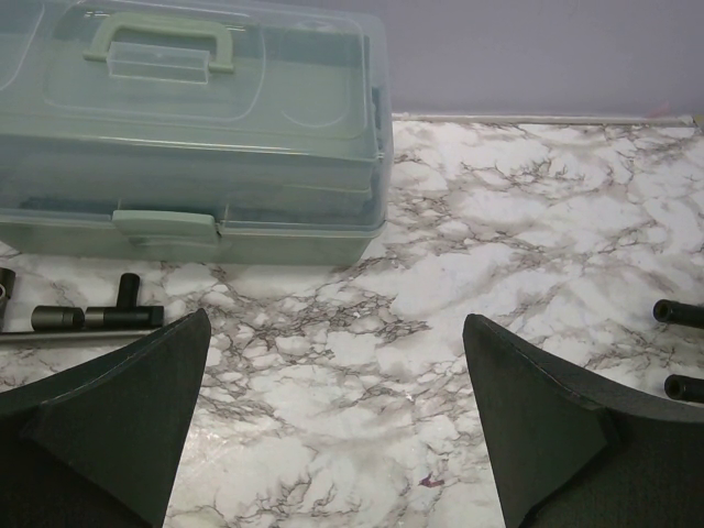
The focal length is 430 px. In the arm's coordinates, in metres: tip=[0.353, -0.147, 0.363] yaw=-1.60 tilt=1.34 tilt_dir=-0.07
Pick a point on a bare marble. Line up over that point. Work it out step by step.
Bare marble: pixel (336, 418)
Where the gripper would land: (299, 432)
Gap right in the picture ≈ 0.039 m
Gap up in the picture ≈ 0.015 m
Picture right, in the arm's axes = (cos(yaw), sin(yaw)) = (cos(-1.60), sin(-1.60)) = (-0.029, -1.000)
Picture up, in the arm's axes = (-sin(yaw), cos(yaw)) = (1.000, -0.029)
Move = gap right × picture right + gap up × picture up = 0.039 × (-0.029, -1.000) + 0.015 × (1.000, -0.029) = (0.014, -0.039) m
Goal = tip + move = (0.353, -0.147) + (0.014, -0.039) = (0.367, -0.186) m
Length of the move = √(0.014² + (-0.039)²) = 0.041 m
Lined up already (within 0.02 m)? 0.041 ≥ 0.02, so no
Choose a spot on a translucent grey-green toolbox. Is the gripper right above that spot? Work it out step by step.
Translucent grey-green toolbox: pixel (204, 131)
Where the gripper would land: (299, 432)
Gap right in the picture ≈ -0.096 m
Gap up in the picture ≈ 0.204 m
Picture right, in the arm's axes = (cos(yaw), sin(yaw)) = (cos(-1.60), sin(-1.60)) = (-0.029, -1.000)
Picture up, in the arm's axes = (-sin(yaw), cos(yaw)) = (1.000, -0.029)
Move = gap right × picture right + gap up × picture up = -0.096 × (-0.029, -1.000) + 0.204 × (1.000, -0.029) = (0.207, 0.090) m
Goal = tip + move = (0.353, -0.147) + (0.207, 0.090) = (0.560, -0.057) m
Length of the move = √(0.207² + 0.090²) = 0.226 m
Lined up (within 0.02 m)? 0.226 ≥ 0.02, so no
